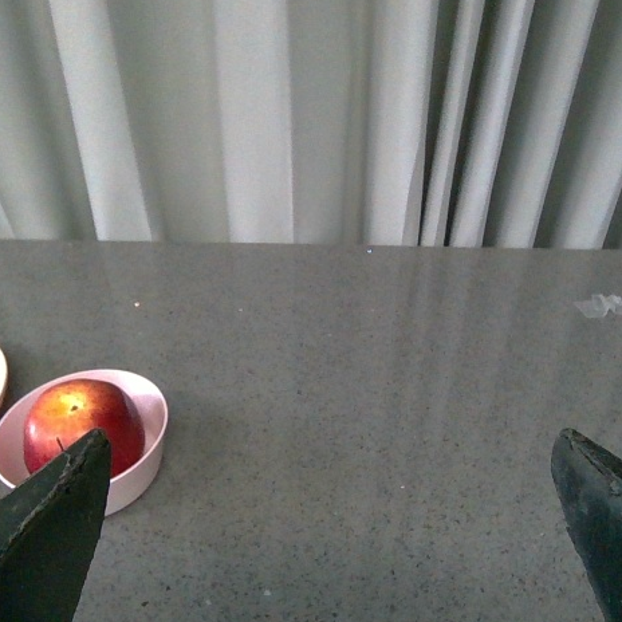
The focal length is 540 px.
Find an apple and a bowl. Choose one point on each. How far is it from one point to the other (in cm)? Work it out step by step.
Apple: pixel (79, 405), depth ~ 34.6 cm
Bowl: pixel (128, 485), depth ~ 35.8 cm
Offset across the image ~ 6.2 cm
Depth offset = 35.8 - 34.6 = 1.2 cm
Total distance = sqrt(offset across the image**2 + depth offset**2) = sqrt(6.2**2 + 1.2**2) = 6.3 cm
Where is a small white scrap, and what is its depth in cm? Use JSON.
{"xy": [595, 307], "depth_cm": 59.2}
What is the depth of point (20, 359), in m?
0.516
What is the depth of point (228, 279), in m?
0.650
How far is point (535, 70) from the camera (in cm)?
59.0
